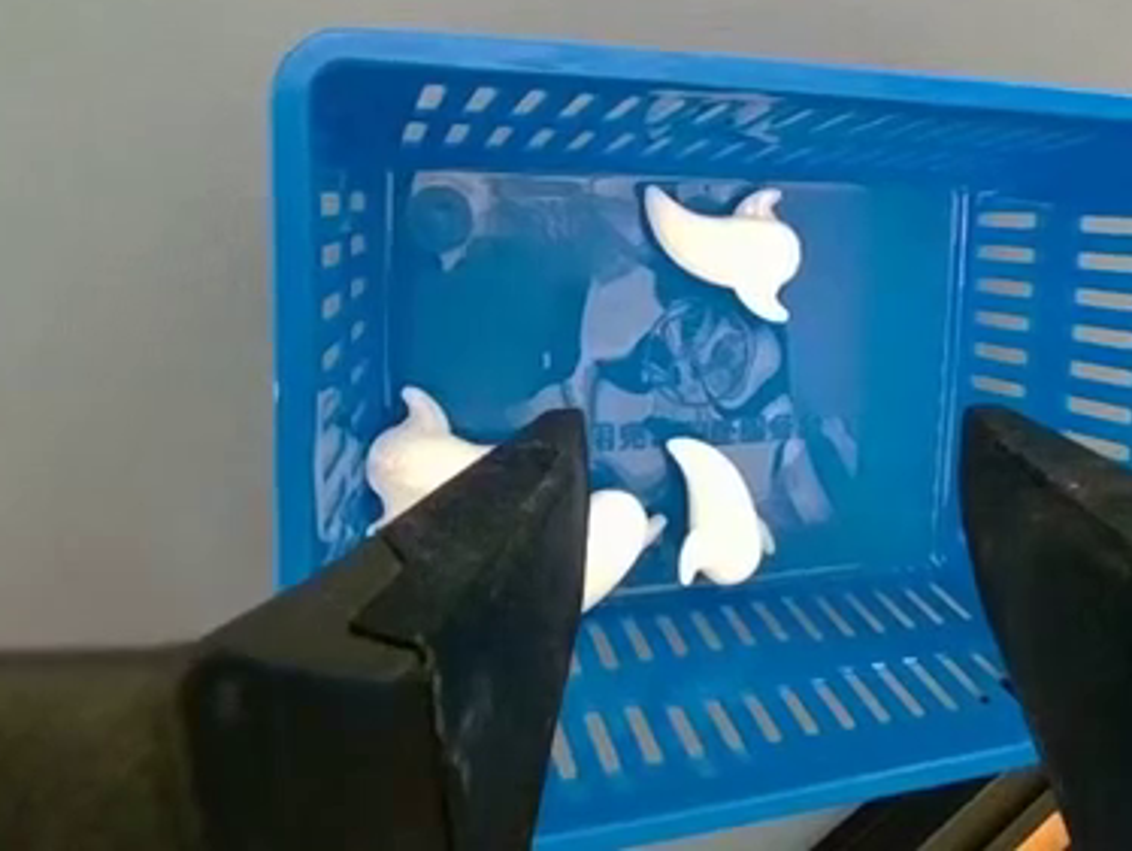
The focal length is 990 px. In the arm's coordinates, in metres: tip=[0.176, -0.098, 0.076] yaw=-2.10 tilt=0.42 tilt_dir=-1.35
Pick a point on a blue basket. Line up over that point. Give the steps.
Blue basket: at (746, 122)
Going straight down, the gripper lands at: (593, 361)
Offset right in the picture ~ 0.016 m
Offset up in the picture ~ 0.043 m
Picture right, in the arm's axes = (cos(yaw), sin(yaw)) = (cos(-2.10), sin(-2.10)) = (-0.505, -0.863)
Picture up, in the arm's axes = (-sin(yaw), cos(yaw)) = (0.863, -0.505)
Move = offset right * picture right + offset up * picture up = 0.016 * (-0.505, -0.863) + 0.043 * (0.863, -0.505) = (0.029, -0.036) m
Target = tip + move = (0.176, -0.098) + (0.029, -0.036) = (0.205, -0.134) m
Length of the move = sqrt(0.029**2 + (-0.036)**2) = 0.046 m
Lined up already (within 0.02 m)? 0.046 >= 0.02, so no
